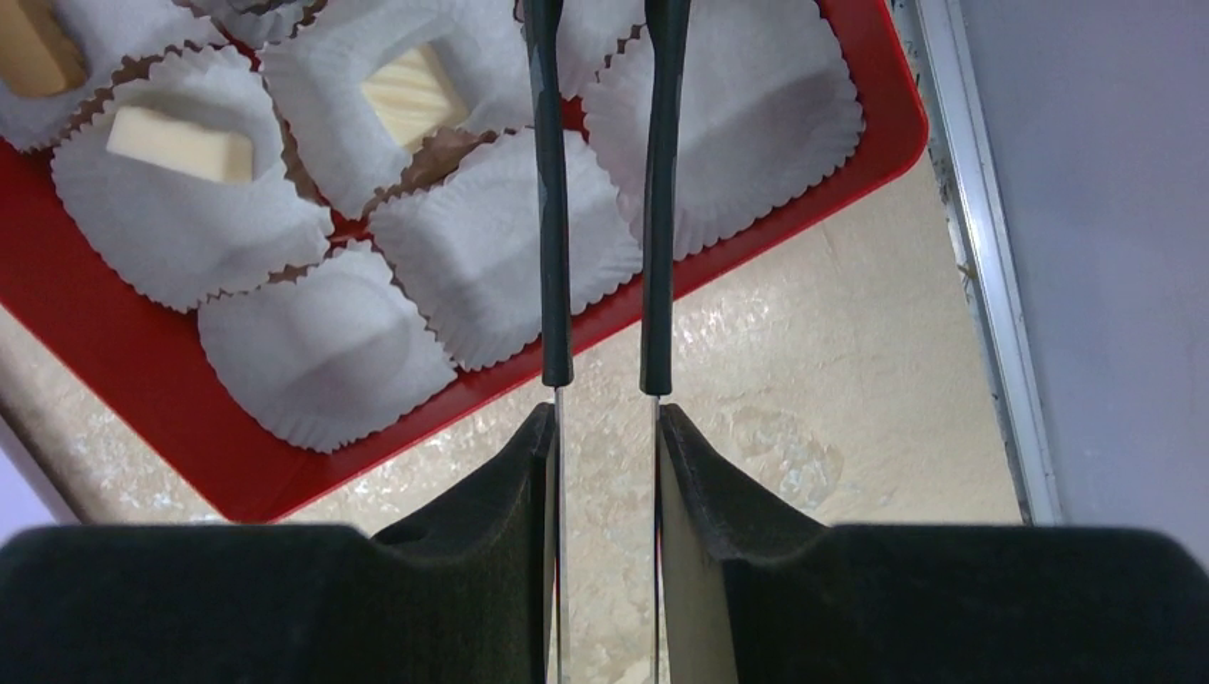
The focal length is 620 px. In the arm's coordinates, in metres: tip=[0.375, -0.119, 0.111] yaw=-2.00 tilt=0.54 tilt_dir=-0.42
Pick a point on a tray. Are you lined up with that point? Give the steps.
Tray: pixel (127, 345)
Spot straight below the gripper: (611, 347)
Error right in the picture ≈ -0.158 m
Error up in the picture ≈ -0.002 m
Picture right, in the arm's axes = (cos(yaw), sin(yaw)) = (cos(-2.00), sin(-2.00)) = (-0.416, -0.909)
Picture up, in the arm's axes = (-sin(yaw), cos(yaw)) = (0.909, -0.416)
Move = error right × picture right + error up × picture up = -0.158 × (-0.416, -0.909) + (-0.002) × (0.909, -0.416) = (0.064, 0.144) m
Target = tip + move = (0.375, -0.119) + (0.064, 0.144) = (0.439, 0.025) m
Distance to move = √(0.064² + 0.144²) = 0.158 m
Lined up (within 0.02 m)? 0.158 ≥ 0.02, so no
